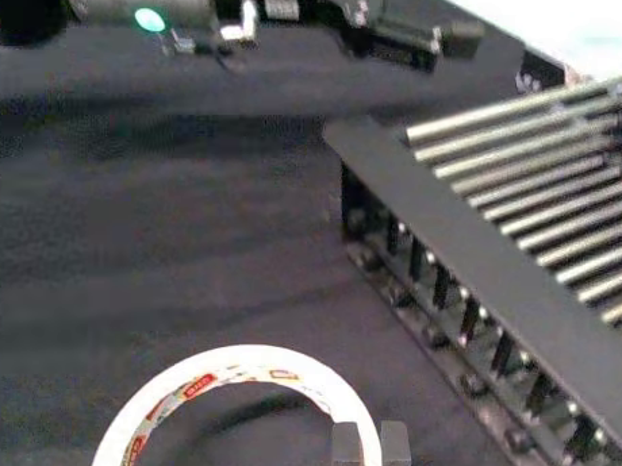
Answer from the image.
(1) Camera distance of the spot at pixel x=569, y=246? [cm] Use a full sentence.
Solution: The camera sees the spot at pixel x=569, y=246 at a depth of 30.0cm.
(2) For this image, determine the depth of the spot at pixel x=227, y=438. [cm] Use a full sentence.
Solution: The spot at pixel x=227, y=438 is at a depth of 23.2cm.
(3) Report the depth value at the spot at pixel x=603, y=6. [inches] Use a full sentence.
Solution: The depth of the spot at pixel x=603, y=6 is 19.8in.
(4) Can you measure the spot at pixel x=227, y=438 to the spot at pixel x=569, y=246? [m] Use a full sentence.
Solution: Taking depth into account, the spot at pixel x=227, y=438 and the spot at pixel x=569, y=246 are 0.216m apart.
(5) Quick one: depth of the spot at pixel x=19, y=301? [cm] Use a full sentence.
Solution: The spot at pixel x=19, y=301 lies at roughly 30.8cm from the camera.
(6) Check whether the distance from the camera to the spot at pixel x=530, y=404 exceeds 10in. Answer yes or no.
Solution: No.
